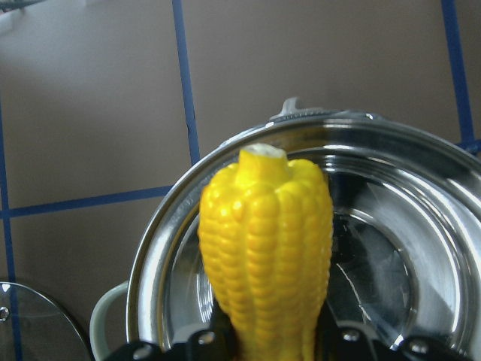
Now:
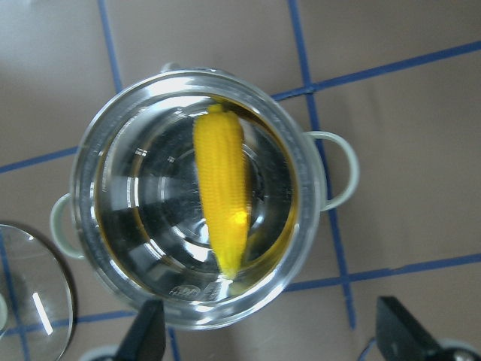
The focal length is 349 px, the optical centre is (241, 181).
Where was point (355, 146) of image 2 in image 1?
out of view
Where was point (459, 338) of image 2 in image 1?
out of view
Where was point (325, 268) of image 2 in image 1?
out of view
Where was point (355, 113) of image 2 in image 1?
out of view
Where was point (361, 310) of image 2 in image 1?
out of view
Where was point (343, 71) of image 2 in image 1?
out of view
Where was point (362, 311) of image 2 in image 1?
out of view
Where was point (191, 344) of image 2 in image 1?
out of view
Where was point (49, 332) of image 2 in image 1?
out of view
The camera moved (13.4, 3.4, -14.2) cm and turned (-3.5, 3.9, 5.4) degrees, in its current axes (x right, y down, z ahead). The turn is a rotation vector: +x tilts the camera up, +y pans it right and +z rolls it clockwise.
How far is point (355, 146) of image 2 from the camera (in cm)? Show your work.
Match in image 1: out of view, so can't triangulate
Depth ≈ 42.9 cm
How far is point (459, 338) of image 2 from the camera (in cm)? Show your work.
Match in image 1: out of view, so can't triangulate
Depth ≈ 42.2 cm
